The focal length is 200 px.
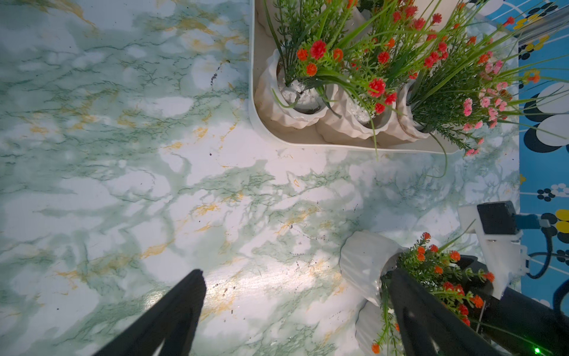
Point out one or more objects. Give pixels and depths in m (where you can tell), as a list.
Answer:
- cream storage box (255, 122)
- nearer-to-box pot (363, 262): 0.287 m

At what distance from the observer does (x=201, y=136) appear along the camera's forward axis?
0.26 m

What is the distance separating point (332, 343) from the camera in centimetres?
32.4

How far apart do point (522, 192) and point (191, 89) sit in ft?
2.79

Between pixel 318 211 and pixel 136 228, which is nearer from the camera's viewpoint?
pixel 136 228

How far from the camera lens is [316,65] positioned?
0.485 feet

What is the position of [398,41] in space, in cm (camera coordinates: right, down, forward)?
(9.8, -11.0, 18.7)

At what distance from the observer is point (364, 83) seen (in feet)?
0.45

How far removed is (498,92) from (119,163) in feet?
1.42

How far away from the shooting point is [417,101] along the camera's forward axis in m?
0.28

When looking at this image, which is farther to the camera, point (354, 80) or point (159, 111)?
point (159, 111)

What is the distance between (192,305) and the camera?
0.284ft

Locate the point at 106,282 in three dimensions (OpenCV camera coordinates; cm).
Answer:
(-20.7, 11.9, 21.9)

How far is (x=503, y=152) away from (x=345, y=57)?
63.1cm

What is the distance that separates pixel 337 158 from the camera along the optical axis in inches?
13.16

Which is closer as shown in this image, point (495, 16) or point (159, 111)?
point (159, 111)

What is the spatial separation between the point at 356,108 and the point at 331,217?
0.17 metres

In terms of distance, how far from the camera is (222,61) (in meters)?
0.27
